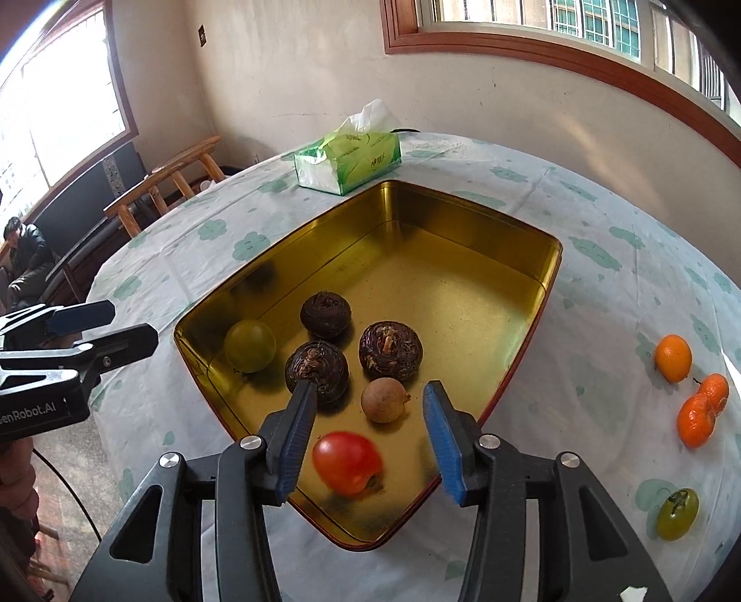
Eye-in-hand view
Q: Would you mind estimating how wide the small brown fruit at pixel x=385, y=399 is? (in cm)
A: 2.6
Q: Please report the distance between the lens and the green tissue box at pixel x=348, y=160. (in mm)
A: 317
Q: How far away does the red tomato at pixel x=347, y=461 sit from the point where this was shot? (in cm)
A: 12.0
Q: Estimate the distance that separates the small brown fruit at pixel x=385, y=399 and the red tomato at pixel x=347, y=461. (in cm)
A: 3.9
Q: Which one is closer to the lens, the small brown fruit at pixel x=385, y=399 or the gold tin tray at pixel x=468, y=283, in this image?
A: small brown fruit
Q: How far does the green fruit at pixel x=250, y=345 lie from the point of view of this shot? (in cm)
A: 17.0
